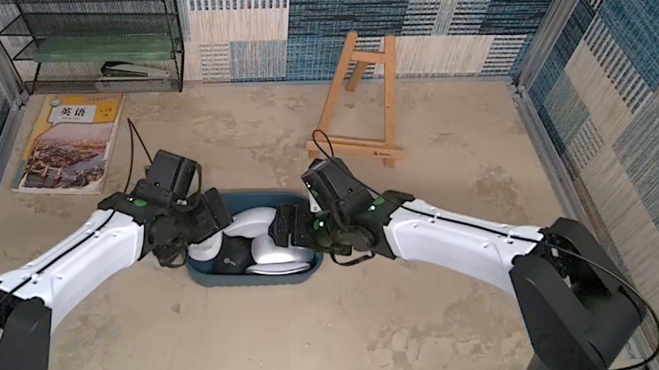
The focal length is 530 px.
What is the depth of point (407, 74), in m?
1.258
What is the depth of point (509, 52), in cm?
121.0
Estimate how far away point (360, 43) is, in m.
1.186
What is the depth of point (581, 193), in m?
1.072
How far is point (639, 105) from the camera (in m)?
0.907
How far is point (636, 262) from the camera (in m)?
0.925
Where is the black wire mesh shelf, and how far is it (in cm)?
(112, 41), 113.2 cm
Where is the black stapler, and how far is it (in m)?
(112, 68), 1.117 m
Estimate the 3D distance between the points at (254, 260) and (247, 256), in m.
0.014
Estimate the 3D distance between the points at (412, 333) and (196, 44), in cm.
72.2
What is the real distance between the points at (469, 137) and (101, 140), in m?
0.774
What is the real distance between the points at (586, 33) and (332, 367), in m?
0.801
